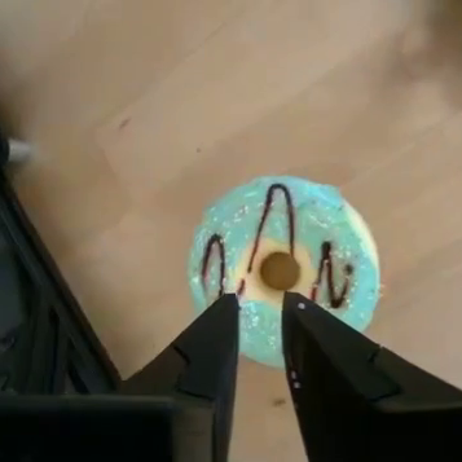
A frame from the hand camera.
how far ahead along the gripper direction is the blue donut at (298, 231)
2.6 in
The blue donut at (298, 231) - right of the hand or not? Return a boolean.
true
